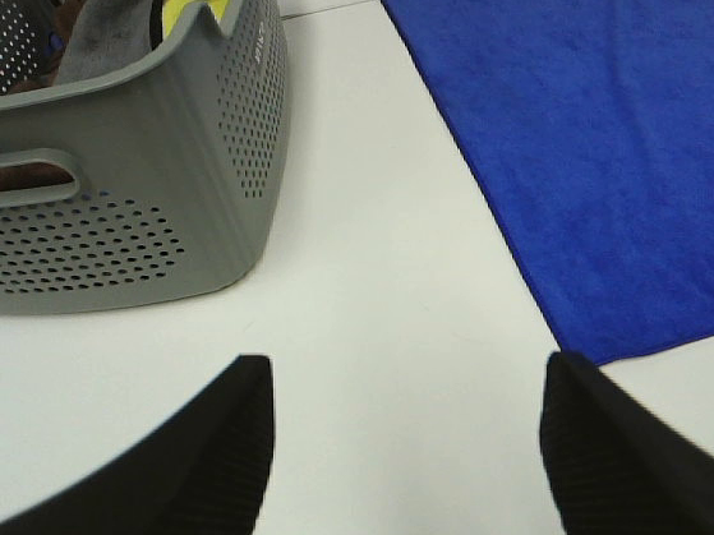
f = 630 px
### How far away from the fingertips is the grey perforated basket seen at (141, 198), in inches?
11.5

